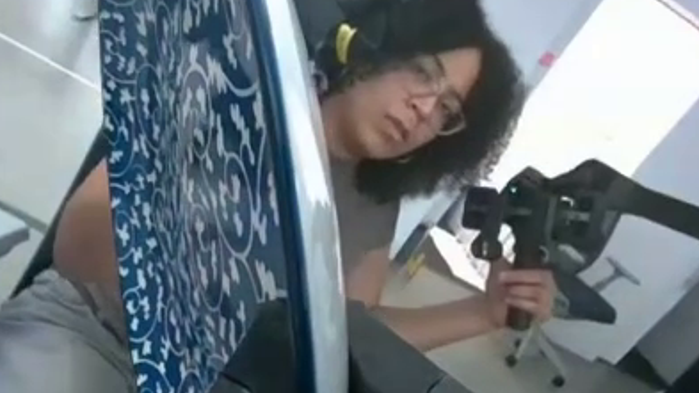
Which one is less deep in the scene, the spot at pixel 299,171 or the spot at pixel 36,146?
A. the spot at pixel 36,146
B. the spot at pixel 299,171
B. the spot at pixel 299,171
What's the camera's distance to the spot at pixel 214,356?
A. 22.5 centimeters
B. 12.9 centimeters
B. 12.9 centimeters
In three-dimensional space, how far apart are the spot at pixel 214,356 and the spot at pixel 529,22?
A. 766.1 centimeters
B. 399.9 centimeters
B. 399.9 centimeters
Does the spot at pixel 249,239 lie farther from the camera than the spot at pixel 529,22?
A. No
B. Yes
A. No
